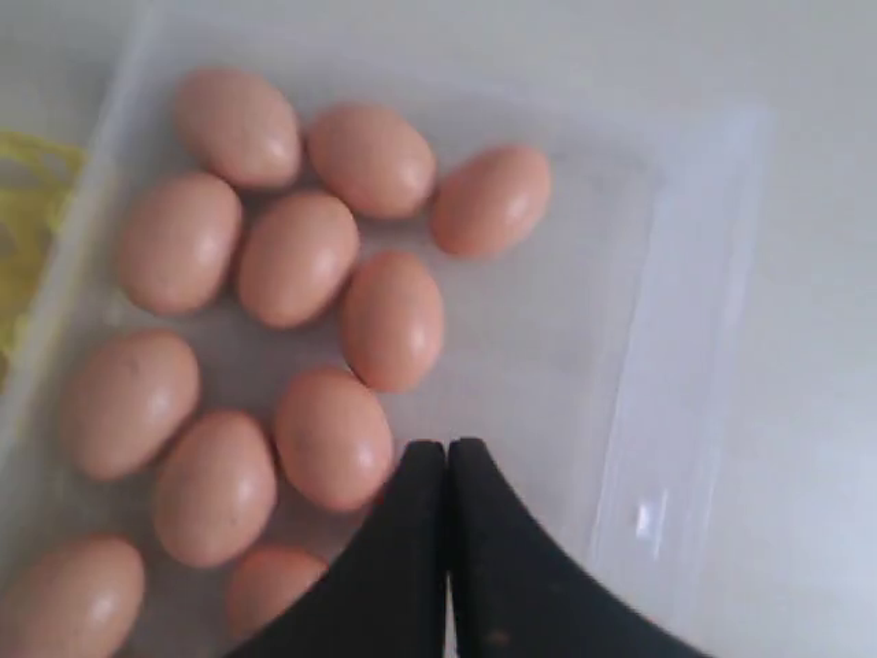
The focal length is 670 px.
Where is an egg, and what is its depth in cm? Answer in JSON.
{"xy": [332, 439], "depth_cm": 23.7}
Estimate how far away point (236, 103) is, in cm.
25.3
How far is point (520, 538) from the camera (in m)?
0.08
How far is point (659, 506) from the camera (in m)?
0.31
